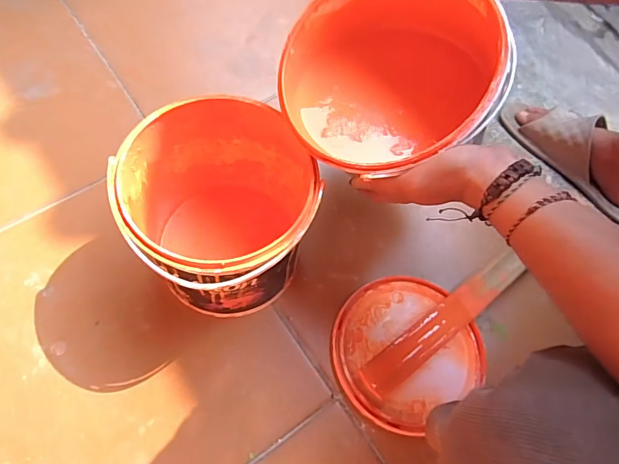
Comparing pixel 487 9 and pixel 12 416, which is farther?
pixel 12 416

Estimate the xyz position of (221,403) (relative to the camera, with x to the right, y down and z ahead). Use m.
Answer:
(-0.098, 0.189, 0.460)

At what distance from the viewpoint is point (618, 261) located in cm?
26.1

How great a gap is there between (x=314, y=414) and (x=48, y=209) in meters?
0.424

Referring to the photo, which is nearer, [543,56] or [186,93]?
[186,93]

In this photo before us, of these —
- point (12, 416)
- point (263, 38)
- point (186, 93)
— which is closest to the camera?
point (12, 416)

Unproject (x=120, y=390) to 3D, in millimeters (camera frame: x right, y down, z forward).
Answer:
(-210, 176, 457)

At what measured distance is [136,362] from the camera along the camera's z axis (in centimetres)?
46.9

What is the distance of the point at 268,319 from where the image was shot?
0.503m

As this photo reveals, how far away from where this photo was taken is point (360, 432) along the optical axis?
0.467m

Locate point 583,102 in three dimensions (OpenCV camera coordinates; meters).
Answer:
(0.516, -0.245, 0.823)

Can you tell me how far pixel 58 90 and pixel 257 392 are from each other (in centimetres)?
53.8

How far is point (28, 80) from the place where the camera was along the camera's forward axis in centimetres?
63.1

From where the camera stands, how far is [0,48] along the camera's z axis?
643 millimetres

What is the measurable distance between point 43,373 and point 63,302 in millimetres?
80

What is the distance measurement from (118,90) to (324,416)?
54.2cm

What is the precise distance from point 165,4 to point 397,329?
2.102 feet

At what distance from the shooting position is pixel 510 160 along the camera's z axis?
1.069 feet

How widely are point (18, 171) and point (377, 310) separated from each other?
518 mm

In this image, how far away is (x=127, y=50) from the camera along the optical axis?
0.654 m

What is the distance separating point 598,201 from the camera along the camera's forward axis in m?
0.654

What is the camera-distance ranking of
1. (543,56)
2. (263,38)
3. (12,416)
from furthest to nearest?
1. (543,56)
2. (263,38)
3. (12,416)

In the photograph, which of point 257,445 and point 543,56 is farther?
point 543,56
